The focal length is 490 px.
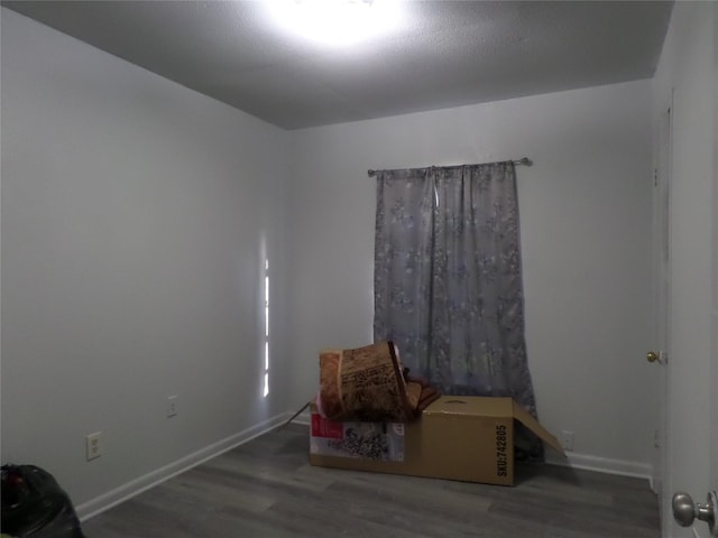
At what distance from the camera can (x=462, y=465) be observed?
2.91 meters

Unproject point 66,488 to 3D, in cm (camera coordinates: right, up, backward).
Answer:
(-142, -107, -240)

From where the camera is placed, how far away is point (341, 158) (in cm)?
390

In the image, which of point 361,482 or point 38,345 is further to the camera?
point 361,482

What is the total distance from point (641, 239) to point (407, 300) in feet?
5.03

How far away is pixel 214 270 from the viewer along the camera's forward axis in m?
3.35

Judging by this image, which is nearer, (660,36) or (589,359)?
(660,36)

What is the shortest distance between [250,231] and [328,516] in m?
2.05

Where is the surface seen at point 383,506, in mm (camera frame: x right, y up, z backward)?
(129, -1270, -2641)

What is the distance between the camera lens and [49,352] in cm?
233

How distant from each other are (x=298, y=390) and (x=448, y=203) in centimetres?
194

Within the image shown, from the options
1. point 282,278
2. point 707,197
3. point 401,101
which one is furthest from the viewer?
point 282,278

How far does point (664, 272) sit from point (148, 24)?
105 inches

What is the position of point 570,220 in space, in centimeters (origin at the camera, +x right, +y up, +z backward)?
(136, 31, -317)

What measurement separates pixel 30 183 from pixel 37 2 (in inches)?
30.3

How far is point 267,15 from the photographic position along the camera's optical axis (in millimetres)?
2191

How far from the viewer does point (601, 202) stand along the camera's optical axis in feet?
10.1

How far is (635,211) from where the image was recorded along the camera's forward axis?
3.01 metres

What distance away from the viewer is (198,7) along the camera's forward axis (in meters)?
2.14

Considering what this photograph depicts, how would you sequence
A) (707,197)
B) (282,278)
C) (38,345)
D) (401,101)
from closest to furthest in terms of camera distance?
(707,197) → (38,345) → (401,101) → (282,278)

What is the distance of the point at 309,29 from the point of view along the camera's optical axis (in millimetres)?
2330

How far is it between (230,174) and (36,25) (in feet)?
4.69

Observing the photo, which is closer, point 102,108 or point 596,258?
point 102,108
